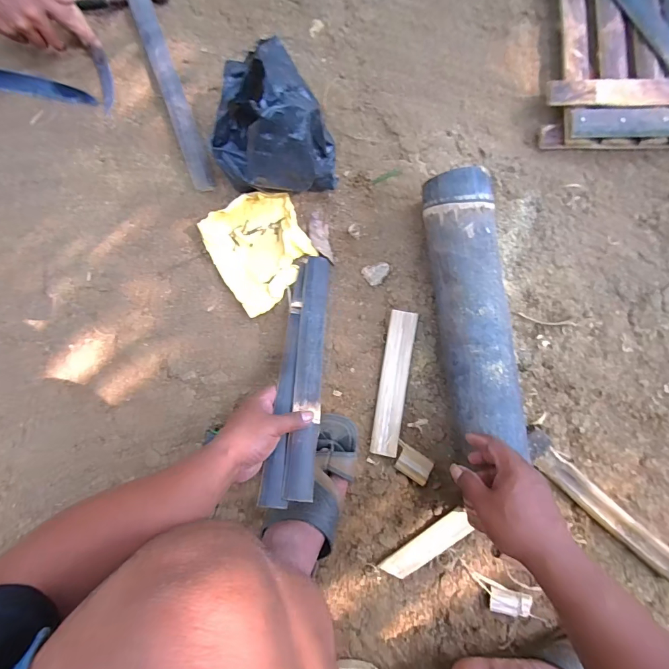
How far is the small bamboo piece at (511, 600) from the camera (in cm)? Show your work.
Endpoints: (489, 597), (532, 607)
Actual span ≈ 6.1 cm
Span in the image = √((532 - 489)² + (607 - 597)²) = 44 px
Focal length ≈ 380 px
Distance = focal length × actual span / span in the image = 380 × 6.1 / 44 = 52.7 cm
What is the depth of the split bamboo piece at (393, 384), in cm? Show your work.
Endpoints: (405, 311), (381, 456)
Actual span ≈ 21.7 cm
Span in the image = √((405 - 381)² + (456 - 311)²) = 147 px
Distance = focal length × actual span / span in the image = 380 × 21.7 / 147 = 56.1 cm
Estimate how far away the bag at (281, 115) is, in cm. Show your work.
Endpoints: (274, 37), (274, 192)
Actual span ≈ 22.1 cm
Span in the image = 192 - 37 = 155 px
Distance = focal length × actual span / span in the image = 380 × 22.1 / 155 = 54.2 cm
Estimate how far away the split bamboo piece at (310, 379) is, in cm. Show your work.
Endpoints: (318, 257), (297, 501)
Actual span ≈ 34.3 cm
Span in the image = √((318 - 297)² + (501 - 257)²) = 245 px
Distance = focal length × actual span / span in the image = 380 × 34.3 / 245 = 53.2 cm
